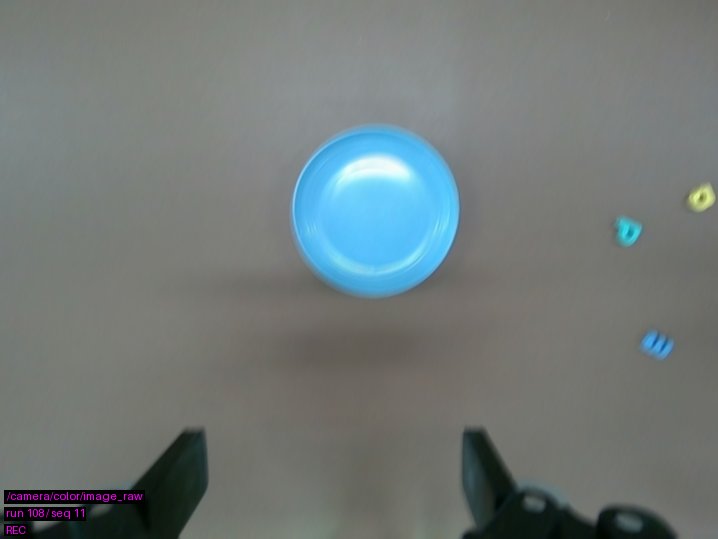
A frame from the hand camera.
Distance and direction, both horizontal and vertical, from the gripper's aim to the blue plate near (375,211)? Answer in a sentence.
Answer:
Correction is 2.5 cm to the right and 10.6 cm up.
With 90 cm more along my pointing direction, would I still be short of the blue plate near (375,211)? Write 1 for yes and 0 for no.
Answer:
0
